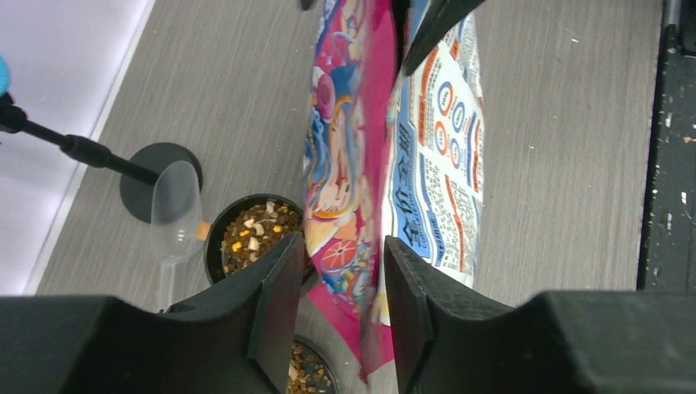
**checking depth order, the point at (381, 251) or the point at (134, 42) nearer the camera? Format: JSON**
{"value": "point at (381, 251)"}

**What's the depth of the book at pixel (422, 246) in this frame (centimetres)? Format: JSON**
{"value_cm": null}

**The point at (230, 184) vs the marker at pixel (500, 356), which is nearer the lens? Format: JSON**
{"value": null}

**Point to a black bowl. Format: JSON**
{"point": [215, 247]}

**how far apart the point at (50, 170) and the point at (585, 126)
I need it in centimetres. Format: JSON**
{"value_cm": 69.6}

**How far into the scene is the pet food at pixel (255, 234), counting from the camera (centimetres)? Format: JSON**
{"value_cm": 39.9}

